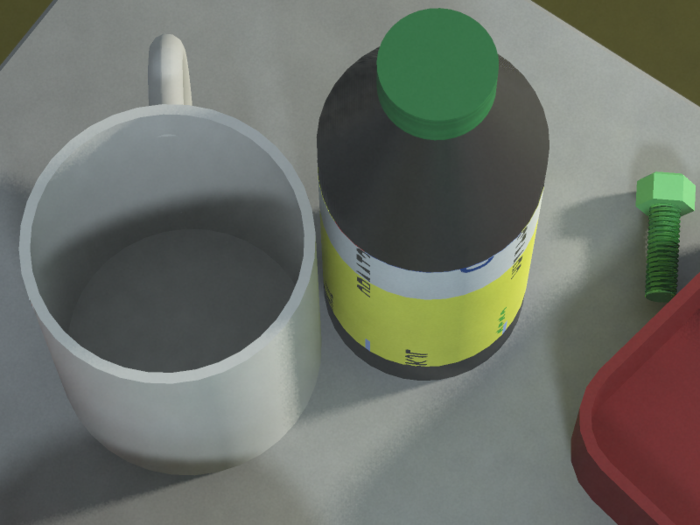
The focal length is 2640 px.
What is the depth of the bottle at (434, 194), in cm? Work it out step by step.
Real span ≈ 6.0 cm
Endpoints: (318, 194), (542, 194)
Span in pixels = 542 - 318 = 224 px
Distance from the camera = focal length · real span / span in pixels = 2640 · 6.0 / 224 = 70.7 cm
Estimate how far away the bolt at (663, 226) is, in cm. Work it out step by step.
Real span ≈ 4.0 cm
Endpoints: (660, 302), (666, 172)
Span in pixels = √((666 - 660)² + (302 - 172)²) = 130 px
Distance from the camera = focal length · real span / span in pixels = 2640 · 4.0 / 130 = 81.2 cm
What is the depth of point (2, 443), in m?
0.793
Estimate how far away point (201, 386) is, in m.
0.704
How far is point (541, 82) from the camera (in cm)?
83.0
